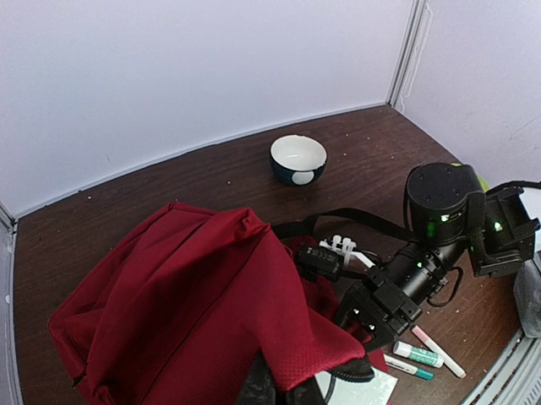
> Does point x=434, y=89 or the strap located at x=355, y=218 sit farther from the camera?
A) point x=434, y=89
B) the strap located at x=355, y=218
A
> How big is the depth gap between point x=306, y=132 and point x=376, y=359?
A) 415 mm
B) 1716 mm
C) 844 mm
A
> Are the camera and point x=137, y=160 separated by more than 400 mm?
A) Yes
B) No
A
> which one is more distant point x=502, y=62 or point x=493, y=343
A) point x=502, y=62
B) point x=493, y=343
A
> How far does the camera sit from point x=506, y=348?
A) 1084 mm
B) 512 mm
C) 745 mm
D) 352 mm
D
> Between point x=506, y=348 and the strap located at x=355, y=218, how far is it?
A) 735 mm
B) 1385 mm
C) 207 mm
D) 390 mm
D
